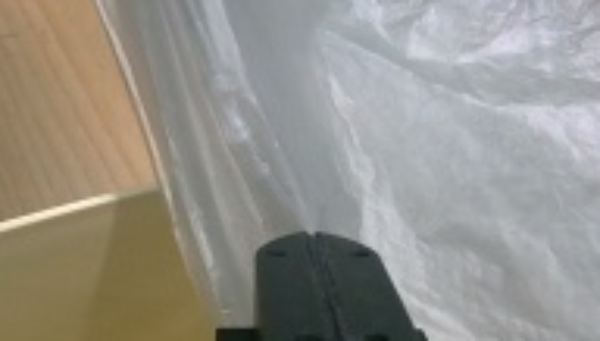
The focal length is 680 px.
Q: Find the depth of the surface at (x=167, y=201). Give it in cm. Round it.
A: About 13 centimetres from the camera.
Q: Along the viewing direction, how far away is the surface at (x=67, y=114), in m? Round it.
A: It's roughly 0.34 metres from the lens.
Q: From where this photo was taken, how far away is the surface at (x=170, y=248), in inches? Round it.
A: The camera is 6 inches from the surface at (x=170, y=248).
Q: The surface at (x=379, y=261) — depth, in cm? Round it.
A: It's roughly 10 centimetres from the lens.
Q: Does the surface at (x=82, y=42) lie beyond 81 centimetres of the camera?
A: No
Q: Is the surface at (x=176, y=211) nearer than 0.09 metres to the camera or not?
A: No
